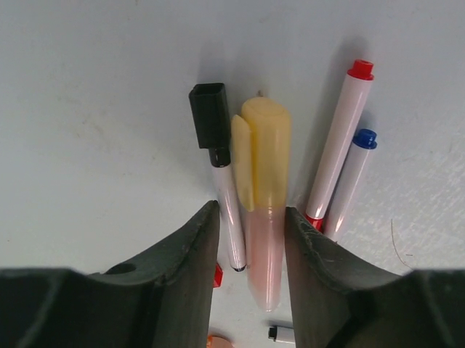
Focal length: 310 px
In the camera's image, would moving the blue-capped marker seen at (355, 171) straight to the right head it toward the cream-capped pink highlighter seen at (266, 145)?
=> no
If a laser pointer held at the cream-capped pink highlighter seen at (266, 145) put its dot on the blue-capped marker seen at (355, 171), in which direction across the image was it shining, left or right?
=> right
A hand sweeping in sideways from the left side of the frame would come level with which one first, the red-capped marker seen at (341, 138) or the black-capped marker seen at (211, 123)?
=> the black-capped marker
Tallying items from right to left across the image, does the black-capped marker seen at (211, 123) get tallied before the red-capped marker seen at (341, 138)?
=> no
